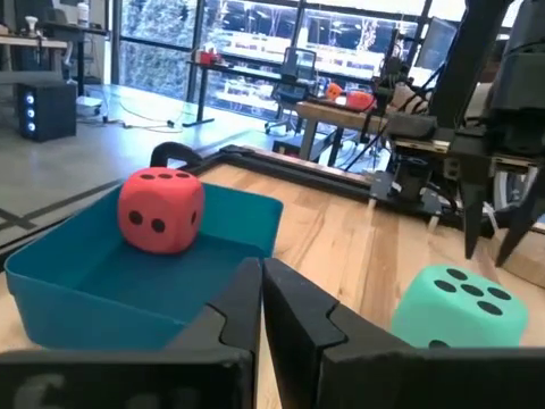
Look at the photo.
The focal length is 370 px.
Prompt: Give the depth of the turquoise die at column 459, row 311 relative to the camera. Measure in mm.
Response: 277 mm.

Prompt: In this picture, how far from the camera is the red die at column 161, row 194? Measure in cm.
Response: 39.0 cm.

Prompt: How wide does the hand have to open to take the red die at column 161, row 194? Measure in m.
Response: 0.097 m.

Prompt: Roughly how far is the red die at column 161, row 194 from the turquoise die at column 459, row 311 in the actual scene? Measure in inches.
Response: 11.3 in.

